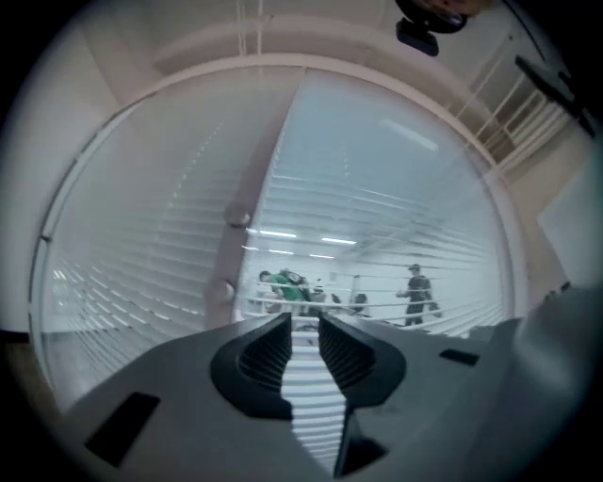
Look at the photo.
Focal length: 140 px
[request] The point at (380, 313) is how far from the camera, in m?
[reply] 0.185 m
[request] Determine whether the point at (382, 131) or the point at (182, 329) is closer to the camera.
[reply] the point at (182, 329)
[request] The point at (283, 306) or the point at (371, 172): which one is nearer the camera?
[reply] the point at (283, 306)
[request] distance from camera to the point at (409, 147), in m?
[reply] 0.349 m
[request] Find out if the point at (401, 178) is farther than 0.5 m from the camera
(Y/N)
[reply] N
